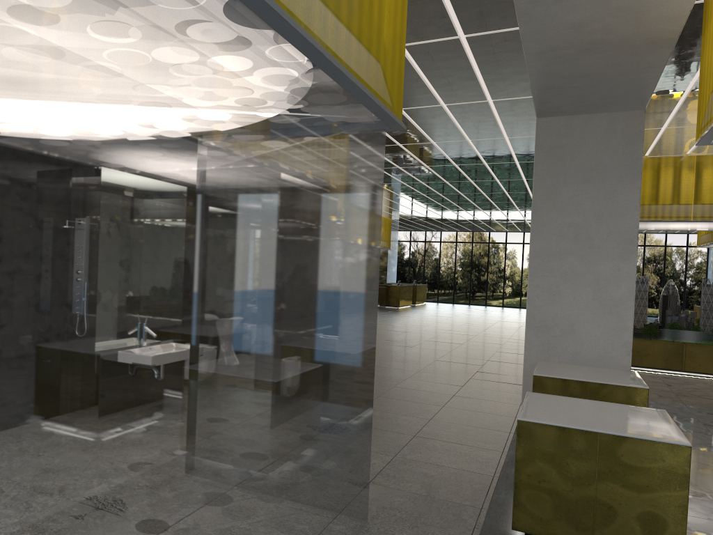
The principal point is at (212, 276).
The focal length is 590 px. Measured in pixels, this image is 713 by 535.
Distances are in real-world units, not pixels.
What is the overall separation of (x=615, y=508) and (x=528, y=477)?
69 cm

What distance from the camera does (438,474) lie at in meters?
7.29

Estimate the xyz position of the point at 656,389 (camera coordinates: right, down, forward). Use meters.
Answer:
(10.25, 2.61, 13.73)

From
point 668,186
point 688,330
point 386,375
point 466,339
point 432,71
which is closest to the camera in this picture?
point 432,71

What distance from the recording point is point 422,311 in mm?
37849

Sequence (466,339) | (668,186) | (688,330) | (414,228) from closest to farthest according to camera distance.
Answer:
1. (668,186)
2. (688,330)
3. (466,339)
4. (414,228)

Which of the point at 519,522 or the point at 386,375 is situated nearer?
the point at 519,522

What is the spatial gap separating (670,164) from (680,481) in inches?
584

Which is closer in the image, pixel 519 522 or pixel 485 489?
pixel 519 522

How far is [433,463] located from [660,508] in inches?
114

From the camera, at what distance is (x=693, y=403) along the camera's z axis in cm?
1231

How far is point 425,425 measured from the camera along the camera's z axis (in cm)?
958

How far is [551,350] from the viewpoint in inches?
420

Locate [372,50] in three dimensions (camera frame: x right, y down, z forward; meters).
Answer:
(1.32, -1.85, 4.87)

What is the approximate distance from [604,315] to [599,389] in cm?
319

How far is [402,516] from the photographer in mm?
6003

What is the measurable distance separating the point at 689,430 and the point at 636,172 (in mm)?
4455

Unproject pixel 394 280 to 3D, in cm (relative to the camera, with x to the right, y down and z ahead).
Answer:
(1536, 32, 5007)

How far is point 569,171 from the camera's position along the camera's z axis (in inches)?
415

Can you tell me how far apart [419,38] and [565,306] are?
5.47 meters

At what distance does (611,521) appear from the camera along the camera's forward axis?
5.17 metres

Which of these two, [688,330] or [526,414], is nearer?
[526,414]

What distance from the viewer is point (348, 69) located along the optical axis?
4.39 m
